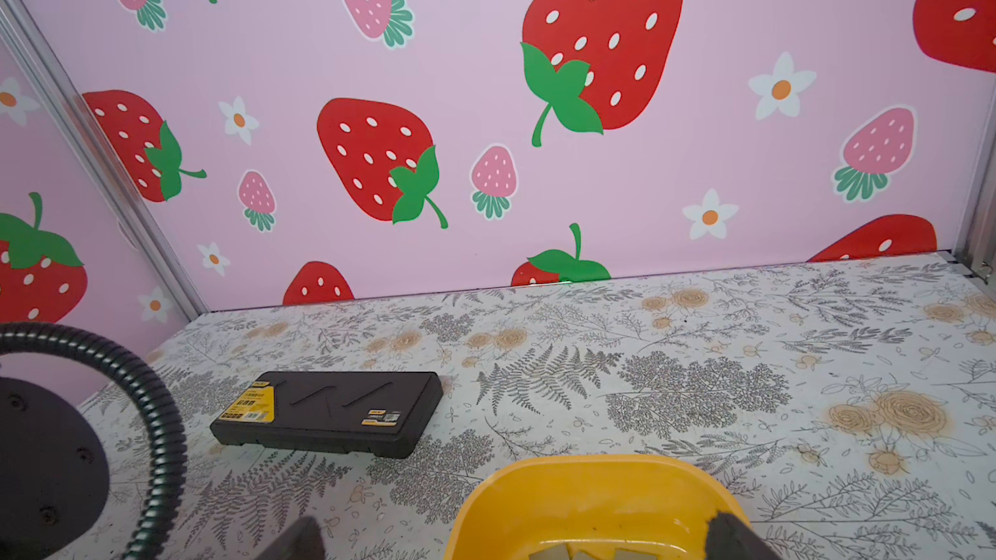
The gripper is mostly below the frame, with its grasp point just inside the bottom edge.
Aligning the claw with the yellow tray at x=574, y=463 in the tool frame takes 4.0 cm right and 13.3 cm down.
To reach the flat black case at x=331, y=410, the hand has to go left.
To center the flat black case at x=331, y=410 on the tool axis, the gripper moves 18.5 cm left and 22.0 cm down.
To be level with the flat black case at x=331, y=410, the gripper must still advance 29.2 cm.
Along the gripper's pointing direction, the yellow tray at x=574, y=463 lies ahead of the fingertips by 14.4 cm.
